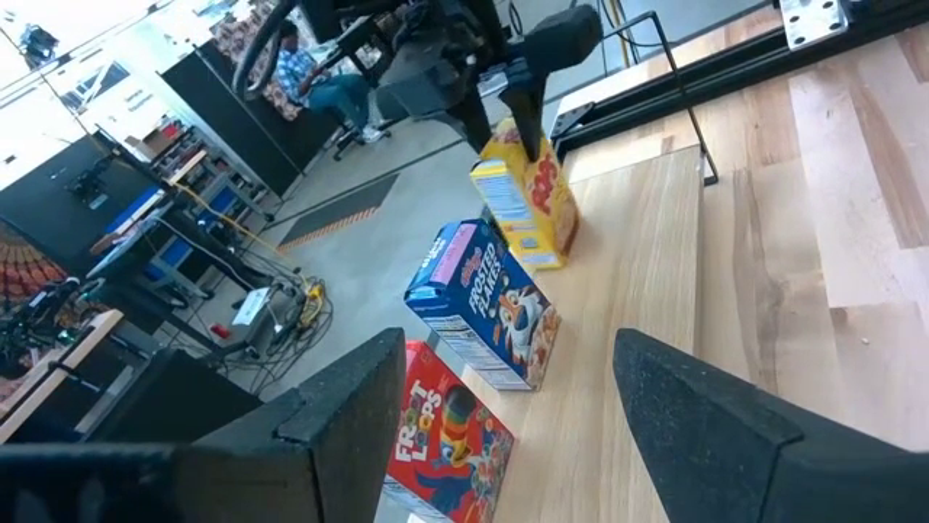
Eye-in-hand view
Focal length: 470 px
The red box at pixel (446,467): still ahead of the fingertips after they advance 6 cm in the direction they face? yes
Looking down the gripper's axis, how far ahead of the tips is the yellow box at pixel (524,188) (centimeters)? The approach-axis offset between the TCP and the yellow box at pixel (524,188) is 30 cm.
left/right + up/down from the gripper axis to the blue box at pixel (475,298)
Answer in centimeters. The sideways and vertical offset from the gripper's axis to the blue box at pixel (475,298) is 1 cm left and 7 cm down.
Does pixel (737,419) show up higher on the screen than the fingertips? No.
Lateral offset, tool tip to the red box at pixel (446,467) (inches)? The lateral move that lines the hand up with the red box at pixel (446,467) is 1 in left.
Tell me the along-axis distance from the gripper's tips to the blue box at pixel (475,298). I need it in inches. Ignoring sideways offset, the blue box at pixel (475,298) is ahead of the fingertips along the approach axis by 8 in.
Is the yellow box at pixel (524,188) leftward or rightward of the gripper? Compared with the jaws, the yellow box at pixel (524,188) is off to the right.
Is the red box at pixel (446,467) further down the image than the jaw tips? Yes.
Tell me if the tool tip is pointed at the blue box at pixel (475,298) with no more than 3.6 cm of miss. no
